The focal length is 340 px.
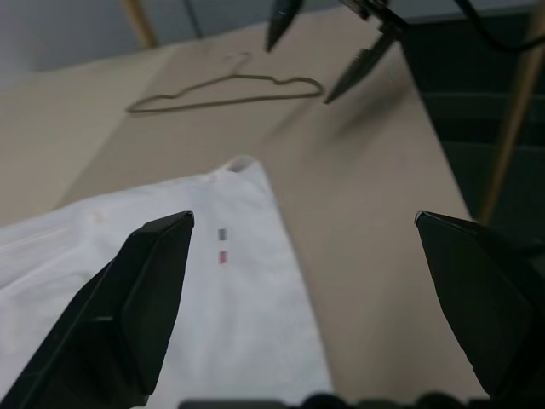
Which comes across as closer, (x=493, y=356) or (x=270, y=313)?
(x=493, y=356)

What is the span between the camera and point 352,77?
27.8 centimetres

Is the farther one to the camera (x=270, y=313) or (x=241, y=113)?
(x=241, y=113)

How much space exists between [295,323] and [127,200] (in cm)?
18.4

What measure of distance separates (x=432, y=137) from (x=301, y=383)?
222 mm

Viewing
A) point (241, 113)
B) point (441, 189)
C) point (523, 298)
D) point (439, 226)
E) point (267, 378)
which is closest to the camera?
point (523, 298)

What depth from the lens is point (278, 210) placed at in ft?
0.813

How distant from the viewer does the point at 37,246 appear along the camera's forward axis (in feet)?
0.870

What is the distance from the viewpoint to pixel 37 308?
0.751ft

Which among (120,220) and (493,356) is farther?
(120,220)

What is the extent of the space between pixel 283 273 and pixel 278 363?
0.176 feet

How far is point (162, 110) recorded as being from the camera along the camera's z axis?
17.45 inches

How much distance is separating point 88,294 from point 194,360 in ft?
0.448

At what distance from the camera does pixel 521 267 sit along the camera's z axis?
66mm

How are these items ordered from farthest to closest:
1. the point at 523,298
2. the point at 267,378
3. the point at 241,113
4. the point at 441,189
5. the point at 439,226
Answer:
the point at 241,113 > the point at 441,189 > the point at 267,378 > the point at 439,226 > the point at 523,298

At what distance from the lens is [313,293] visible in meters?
0.200

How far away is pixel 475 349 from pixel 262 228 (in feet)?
0.557

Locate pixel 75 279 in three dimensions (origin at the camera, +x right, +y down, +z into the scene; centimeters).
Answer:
(-14.6, 5.4, 24.6)

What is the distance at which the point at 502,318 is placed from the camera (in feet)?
0.216

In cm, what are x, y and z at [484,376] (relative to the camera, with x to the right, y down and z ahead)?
(4.6, 3.7, 7.2)

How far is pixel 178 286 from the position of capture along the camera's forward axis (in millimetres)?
89

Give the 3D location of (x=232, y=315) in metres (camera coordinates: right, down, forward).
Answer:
(-0.024, 0.064, 0.197)

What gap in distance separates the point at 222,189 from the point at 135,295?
21.7 centimetres
